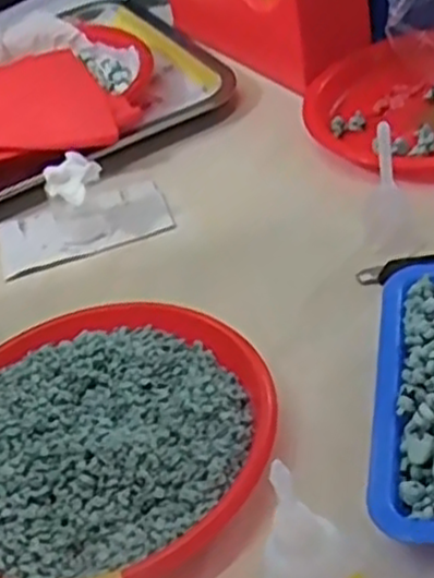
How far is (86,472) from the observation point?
377 mm

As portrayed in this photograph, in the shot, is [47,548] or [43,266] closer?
[47,548]

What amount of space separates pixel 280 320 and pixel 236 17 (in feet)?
1.02

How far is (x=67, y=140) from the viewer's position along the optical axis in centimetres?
59.0

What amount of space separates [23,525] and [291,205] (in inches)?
10.63

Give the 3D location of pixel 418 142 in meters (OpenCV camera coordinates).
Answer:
(0.138, -0.100, 0.550)

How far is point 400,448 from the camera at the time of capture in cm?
34.9

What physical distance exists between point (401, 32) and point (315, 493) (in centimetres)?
39.2

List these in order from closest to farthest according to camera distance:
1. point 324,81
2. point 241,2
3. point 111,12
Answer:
point 324,81 → point 241,2 → point 111,12

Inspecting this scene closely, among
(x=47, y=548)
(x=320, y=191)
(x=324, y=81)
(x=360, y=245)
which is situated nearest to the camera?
(x=47, y=548)

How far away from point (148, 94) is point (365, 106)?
0.18m

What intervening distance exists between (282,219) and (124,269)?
107mm

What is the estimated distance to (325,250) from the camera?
1.627 ft

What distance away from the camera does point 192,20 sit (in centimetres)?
73.5

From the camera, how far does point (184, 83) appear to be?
694mm

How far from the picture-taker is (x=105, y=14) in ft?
2.62

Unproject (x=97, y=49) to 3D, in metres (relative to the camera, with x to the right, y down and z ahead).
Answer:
(-0.101, -0.204, 0.738)

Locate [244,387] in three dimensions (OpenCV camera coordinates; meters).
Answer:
(0.014, 0.051, 0.407)

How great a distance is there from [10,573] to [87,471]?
0.06 metres

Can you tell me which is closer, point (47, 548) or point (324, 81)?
point (47, 548)

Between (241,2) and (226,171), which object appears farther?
(241,2)

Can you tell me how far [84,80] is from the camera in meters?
0.66

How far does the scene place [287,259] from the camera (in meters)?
0.50
